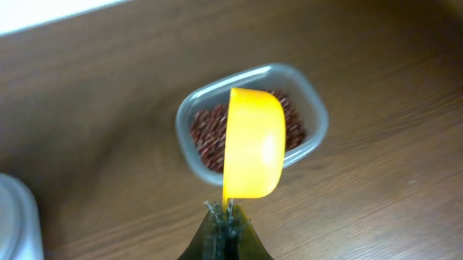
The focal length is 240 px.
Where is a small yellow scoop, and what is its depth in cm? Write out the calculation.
Pixel: (255, 141)
Endpoints: (251, 197), (258, 91)
Span in the image = sqrt((258 - 251)^2 + (197 - 91)^2) = 106 px
Physical span: about 4.5 cm
Depth = focal length * physical span / span in the image = 240 * 4.5 / 106 = 10.2 cm
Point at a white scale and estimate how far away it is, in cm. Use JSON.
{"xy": [22, 248], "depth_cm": 25.8}
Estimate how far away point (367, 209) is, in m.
0.293
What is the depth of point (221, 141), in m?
0.276
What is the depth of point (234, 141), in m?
0.095
